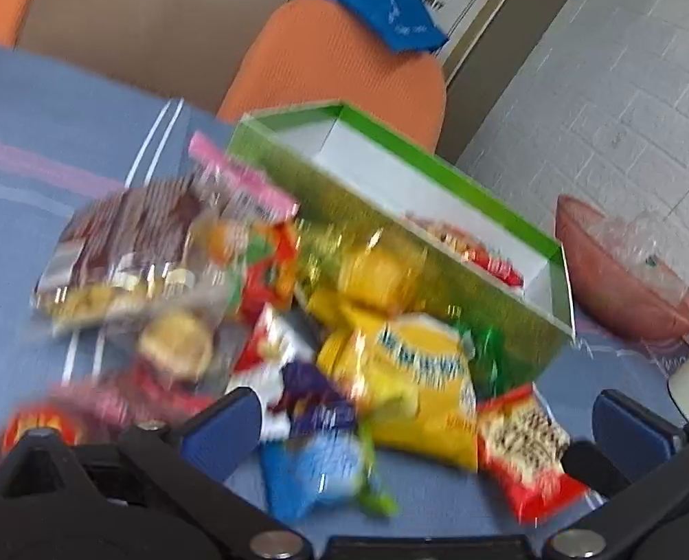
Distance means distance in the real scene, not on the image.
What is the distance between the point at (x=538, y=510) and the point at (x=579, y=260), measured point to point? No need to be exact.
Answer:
About 37 centimetres.
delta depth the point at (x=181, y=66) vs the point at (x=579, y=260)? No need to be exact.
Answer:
About 23 centimetres.
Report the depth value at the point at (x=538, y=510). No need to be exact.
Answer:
About 22 centimetres.
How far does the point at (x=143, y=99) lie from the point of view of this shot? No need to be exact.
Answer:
About 44 centimetres.
